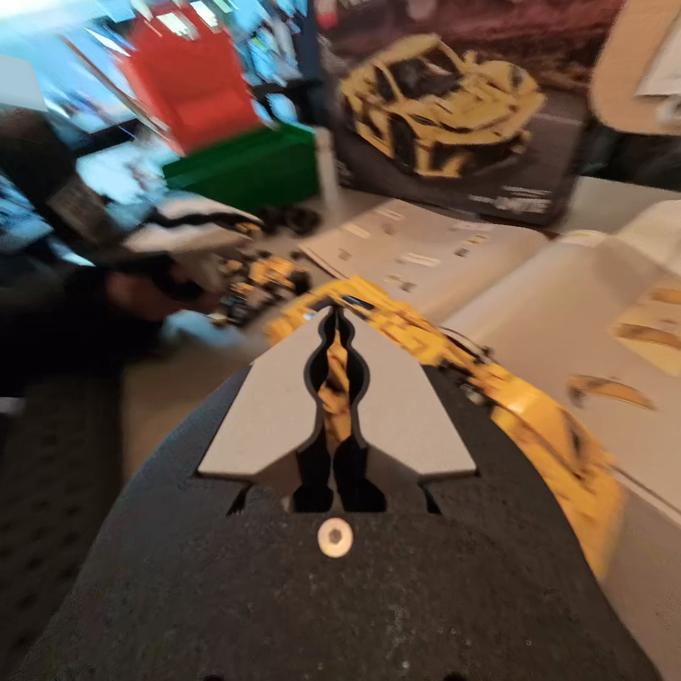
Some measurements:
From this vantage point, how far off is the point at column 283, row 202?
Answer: 0.544 m
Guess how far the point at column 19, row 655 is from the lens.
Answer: 0.161 m
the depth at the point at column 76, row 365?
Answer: 0.345 m
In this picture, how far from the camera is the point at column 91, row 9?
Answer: 3.343 m
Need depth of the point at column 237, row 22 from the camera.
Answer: 3.460 m
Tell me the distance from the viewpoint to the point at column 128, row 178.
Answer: 0.992 m
